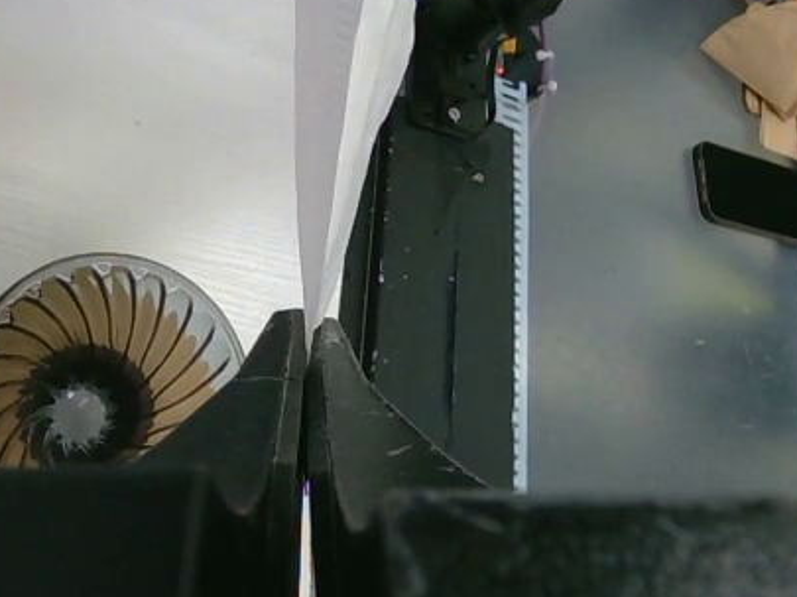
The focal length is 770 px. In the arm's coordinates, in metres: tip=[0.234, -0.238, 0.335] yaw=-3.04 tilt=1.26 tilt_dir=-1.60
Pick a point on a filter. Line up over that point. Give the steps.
Filter: at (349, 22)
Where the gripper would land: (91, 464)
Offset right in the image ≈ -0.009 m (measured parallel to the ground, though from here the point appears right of the landing spot)
Offset up in the image ≈ 0.042 m
Image right, in the arm's axes = (cos(yaw), sin(yaw)) = (cos(-3.04), sin(-3.04)) = (-0.995, -0.101)
Image up, in the arm's axes = (-sin(yaw), cos(yaw)) = (0.101, -0.995)
Move = offset right × image right + offset up × image up = -0.009 × (-0.995, -0.101) + 0.042 × (0.101, -0.995) = (0.013, -0.041) m
Target = tip + move = (0.234, -0.238) + (0.013, -0.041) = (0.247, -0.279) m
Length of the move = √(0.013² + (-0.041)²) = 0.043 m
Lined up before the move (within 0.02 m)? 0.043 ≥ 0.02, so no
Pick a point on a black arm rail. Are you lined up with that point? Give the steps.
Black arm rail: at (449, 278)
Where the gripper would land: (91, 464)
Offset right in the image ≈ 0.243 m
Offset up in the image ≈ 0.140 m
Image right, in the arm's axes = (cos(yaw), sin(yaw)) = (cos(-3.04), sin(-3.04)) = (-0.995, -0.101)
Image up, in the arm's axes = (-sin(yaw), cos(yaw)) = (0.101, -0.995)
Move = offset right × image right + offset up × image up = 0.243 × (-0.995, -0.101) + 0.140 × (0.101, -0.995) = (-0.228, -0.164) m
Target = tip + move = (0.234, -0.238) + (-0.228, -0.164) = (0.006, -0.402) m
Length of the move = √((-0.228)² + (-0.164)²) = 0.281 m
Lined up (within 0.02 m)? 0.281 ≥ 0.02, so no
